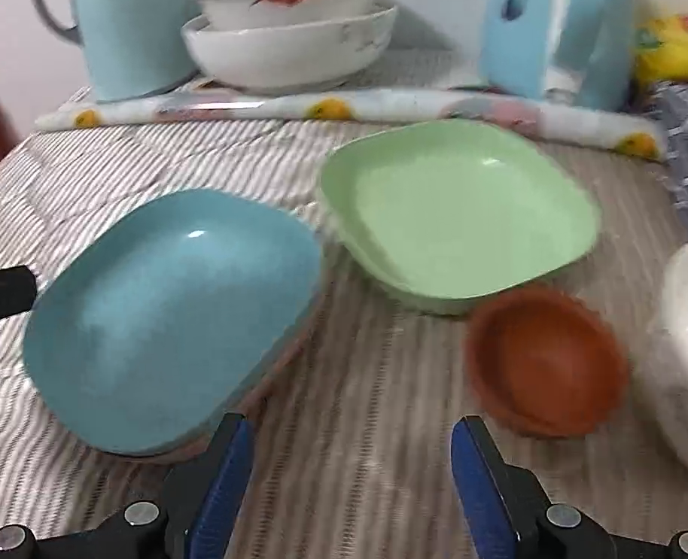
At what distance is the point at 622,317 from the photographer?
0.22 m

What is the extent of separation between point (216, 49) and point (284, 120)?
84 millimetres

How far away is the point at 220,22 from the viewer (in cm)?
34.1

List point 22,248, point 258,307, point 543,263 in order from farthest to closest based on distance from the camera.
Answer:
point 22,248 → point 543,263 → point 258,307

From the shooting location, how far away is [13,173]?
14.66 inches

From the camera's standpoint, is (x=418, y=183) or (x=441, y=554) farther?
(x=418, y=183)

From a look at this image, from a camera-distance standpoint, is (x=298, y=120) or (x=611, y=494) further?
(x=298, y=120)

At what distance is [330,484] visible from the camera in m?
0.17

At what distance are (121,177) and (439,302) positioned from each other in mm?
271

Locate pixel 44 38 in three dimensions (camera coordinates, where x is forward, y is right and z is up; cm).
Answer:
(51.4, -44.5, 36.6)

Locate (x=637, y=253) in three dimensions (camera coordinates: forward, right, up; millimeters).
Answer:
(248, 183, 19)

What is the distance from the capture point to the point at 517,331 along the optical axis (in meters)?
0.20

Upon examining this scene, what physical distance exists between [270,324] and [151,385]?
0.07 meters

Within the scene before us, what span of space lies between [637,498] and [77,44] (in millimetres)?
580

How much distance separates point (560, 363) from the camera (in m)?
0.19

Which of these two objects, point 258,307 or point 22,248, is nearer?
point 258,307

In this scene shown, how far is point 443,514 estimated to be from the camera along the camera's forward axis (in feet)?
0.53

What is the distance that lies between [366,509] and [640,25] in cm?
51.0

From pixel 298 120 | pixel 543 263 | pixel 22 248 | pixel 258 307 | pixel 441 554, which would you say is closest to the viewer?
pixel 441 554

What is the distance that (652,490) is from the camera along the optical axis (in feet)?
0.50

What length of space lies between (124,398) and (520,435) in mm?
181

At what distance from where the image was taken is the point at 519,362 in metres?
0.20

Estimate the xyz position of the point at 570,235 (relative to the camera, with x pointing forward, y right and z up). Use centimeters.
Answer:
(23.5, 12.6, 2.6)
